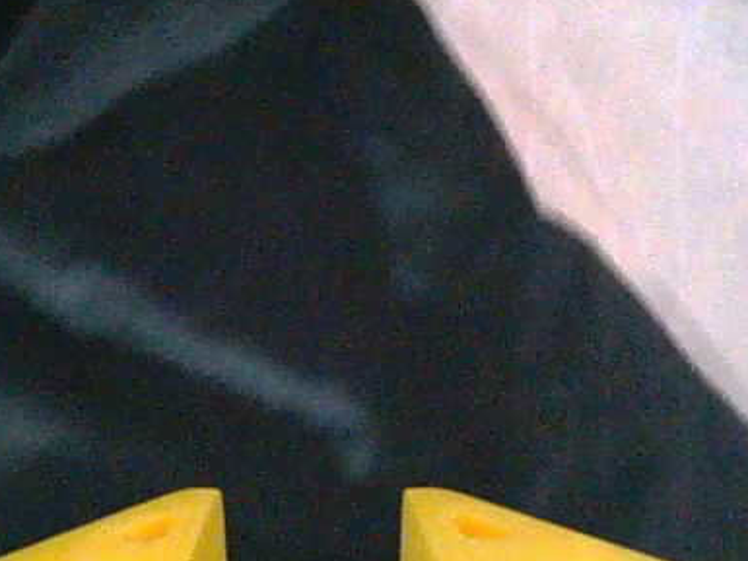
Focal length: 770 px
Prompt: Relative move from jaws to the black cloth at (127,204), in cm?
Response: left 3.8 centimeters; up 1.0 centimeters; forward 7.6 centimeters

